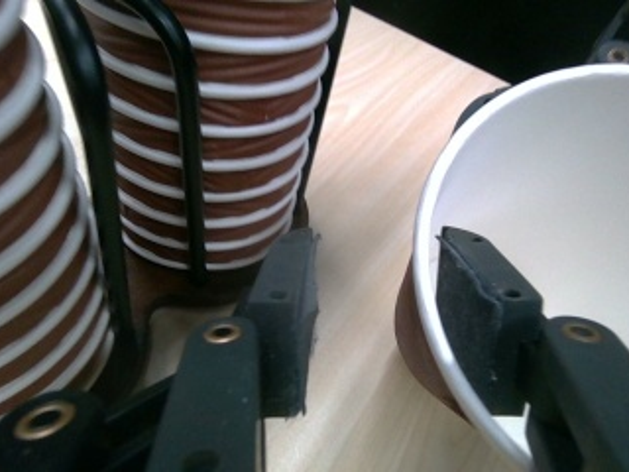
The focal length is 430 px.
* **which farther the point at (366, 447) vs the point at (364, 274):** The point at (364, 274)
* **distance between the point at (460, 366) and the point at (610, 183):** 11.3 centimetres
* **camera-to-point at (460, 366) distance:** 8.3 centimetres
